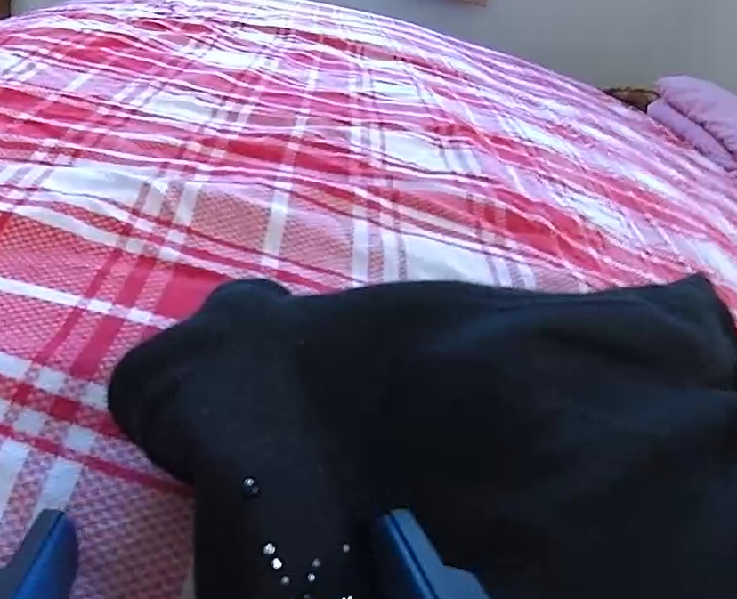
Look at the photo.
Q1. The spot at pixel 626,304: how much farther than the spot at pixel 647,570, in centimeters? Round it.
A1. My estimate is 8 centimetres.

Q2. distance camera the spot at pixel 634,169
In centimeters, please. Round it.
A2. Somewhere near 62 centimetres.

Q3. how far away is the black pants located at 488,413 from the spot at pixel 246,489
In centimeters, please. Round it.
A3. About 6 centimetres apart.

